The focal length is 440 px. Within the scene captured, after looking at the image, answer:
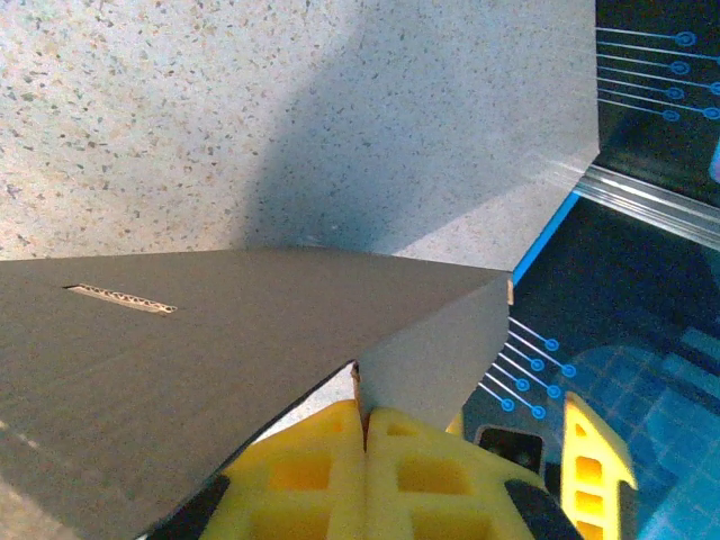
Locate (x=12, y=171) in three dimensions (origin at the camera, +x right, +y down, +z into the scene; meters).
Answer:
(-0.150, -0.042, 0.187)

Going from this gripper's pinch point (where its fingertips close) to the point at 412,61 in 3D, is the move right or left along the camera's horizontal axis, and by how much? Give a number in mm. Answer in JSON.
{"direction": "right", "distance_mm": 36}

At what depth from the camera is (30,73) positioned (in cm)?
17.6

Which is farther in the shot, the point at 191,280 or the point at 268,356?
the point at 191,280

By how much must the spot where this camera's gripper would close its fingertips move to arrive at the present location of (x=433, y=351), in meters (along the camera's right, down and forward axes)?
(0.021, -0.009, 0.041)

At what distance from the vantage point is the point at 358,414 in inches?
3.33

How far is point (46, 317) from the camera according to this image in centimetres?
11.4

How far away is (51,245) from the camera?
0.694 ft

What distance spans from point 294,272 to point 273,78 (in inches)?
4.77

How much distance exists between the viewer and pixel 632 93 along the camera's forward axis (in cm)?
50.9

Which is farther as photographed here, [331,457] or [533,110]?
[533,110]

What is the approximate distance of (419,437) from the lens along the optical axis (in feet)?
0.25

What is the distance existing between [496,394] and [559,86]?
42.7 centimetres

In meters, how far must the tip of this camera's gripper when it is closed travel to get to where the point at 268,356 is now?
0.03

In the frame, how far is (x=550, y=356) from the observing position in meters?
0.64

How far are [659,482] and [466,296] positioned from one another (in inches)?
21.59

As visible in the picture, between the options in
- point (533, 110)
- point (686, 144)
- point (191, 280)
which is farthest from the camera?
point (686, 144)

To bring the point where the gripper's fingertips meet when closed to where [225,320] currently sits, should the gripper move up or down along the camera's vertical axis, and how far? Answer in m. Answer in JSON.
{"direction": "up", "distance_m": 0.020}

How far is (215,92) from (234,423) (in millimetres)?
206

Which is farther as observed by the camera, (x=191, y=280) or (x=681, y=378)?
(x=681, y=378)

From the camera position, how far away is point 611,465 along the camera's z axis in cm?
17.0

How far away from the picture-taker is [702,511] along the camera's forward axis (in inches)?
19.82

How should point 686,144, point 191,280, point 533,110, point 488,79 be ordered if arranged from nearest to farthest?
1. point 191,280
2. point 488,79
3. point 533,110
4. point 686,144

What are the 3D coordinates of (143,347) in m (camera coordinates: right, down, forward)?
(-0.048, 0.017, 0.097)

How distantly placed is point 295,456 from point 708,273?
2.315ft

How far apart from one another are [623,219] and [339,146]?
55.0 centimetres

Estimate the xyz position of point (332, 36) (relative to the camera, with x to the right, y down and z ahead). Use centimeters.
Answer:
(-1.6, -13.8, 25.8)
